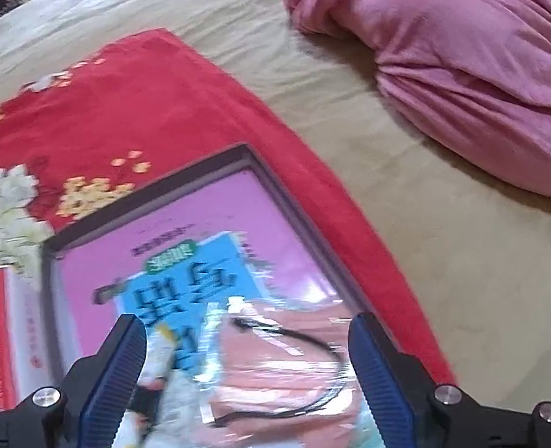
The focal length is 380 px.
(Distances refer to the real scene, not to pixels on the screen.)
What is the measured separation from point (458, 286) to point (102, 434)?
272 mm

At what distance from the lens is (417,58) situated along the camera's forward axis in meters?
0.335

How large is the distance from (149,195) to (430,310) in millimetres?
262

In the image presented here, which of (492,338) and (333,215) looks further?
(333,215)

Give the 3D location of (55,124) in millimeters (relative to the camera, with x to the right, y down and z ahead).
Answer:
(-326, -148, 483)

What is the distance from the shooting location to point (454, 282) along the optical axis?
0.275 m

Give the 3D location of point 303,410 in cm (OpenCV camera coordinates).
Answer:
(1.4, 9.0, 16.7)

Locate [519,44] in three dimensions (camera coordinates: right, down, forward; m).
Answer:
(0.239, -0.170, 0.282)

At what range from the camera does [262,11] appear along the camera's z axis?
639mm

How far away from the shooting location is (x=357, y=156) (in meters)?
0.366

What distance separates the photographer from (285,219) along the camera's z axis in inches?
12.67

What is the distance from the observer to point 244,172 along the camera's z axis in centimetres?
35.8

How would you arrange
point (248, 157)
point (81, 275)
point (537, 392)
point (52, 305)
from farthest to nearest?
point (248, 157) > point (81, 275) > point (52, 305) > point (537, 392)

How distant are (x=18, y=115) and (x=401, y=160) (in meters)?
0.586

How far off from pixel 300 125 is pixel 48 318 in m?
0.319

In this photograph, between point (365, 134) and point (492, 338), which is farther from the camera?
point (365, 134)

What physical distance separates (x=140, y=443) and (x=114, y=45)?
2.156 feet

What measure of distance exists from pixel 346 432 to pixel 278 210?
0.204 meters

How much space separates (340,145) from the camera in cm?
38.1

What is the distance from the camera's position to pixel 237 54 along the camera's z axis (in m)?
0.547

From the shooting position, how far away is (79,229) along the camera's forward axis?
12.74 inches

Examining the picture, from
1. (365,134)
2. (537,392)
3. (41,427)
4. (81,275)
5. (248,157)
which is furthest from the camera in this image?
(365,134)

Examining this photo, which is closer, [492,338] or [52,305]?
[492,338]
